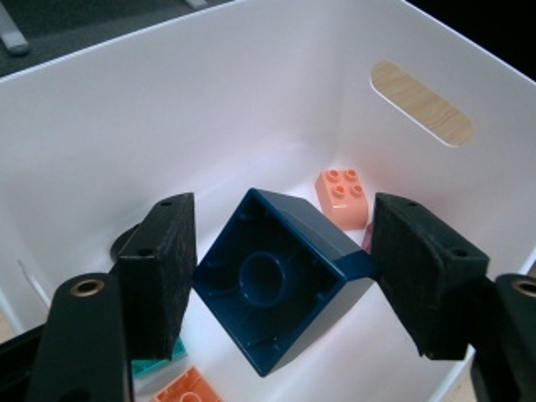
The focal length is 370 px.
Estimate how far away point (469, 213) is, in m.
0.25
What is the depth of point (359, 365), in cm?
24.4
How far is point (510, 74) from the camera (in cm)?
20.3
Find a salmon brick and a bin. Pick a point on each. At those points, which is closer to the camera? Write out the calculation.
Salmon brick: at (344, 196), depth ≈ 29.3 cm
Bin: at (146, 109), depth ≈ 20.3 cm
Compare the depths: 20.3 < 29.3
Closer: bin
